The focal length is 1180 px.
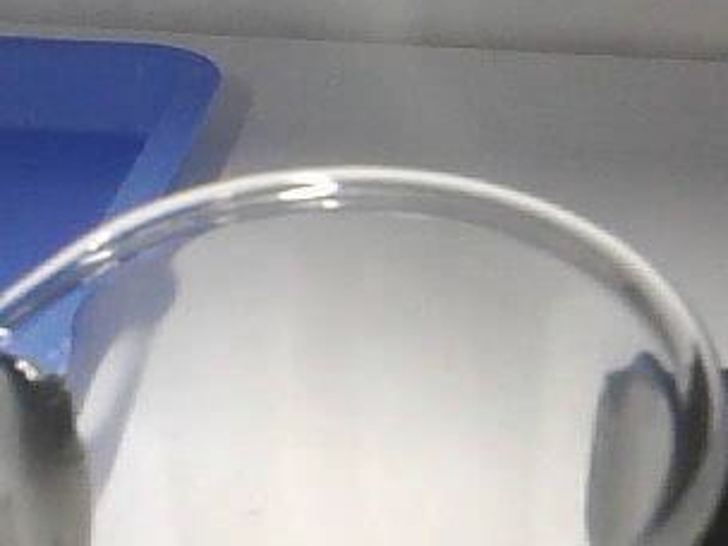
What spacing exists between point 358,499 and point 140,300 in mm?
132

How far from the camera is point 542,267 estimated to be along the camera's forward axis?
0.11 m

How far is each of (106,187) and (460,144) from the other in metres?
0.13

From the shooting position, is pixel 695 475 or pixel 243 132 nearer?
pixel 695 475

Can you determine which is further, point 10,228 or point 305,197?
point 10,228

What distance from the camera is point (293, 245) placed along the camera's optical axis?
117 millimetres

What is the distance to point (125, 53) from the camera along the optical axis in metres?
0.44

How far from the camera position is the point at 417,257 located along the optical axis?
11.4 centimetres

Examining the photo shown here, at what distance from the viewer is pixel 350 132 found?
1.493 feet

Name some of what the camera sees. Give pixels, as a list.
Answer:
- beaker (346, 401)

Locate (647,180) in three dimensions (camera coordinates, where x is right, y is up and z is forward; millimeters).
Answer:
(101, 33, 423)

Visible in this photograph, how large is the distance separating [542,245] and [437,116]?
36.6cm

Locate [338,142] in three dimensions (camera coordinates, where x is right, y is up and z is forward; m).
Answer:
(-0.010, 0.049, 0.446)

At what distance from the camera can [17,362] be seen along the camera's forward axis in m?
0.10

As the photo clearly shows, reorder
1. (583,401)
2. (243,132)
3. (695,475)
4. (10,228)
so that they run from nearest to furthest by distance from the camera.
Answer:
(695,475) < (583,401) < (10,228) < (243,132)

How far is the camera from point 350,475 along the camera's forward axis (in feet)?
0.73

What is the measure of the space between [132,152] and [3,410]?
338 mm

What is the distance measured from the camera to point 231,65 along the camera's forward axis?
1.683 ft
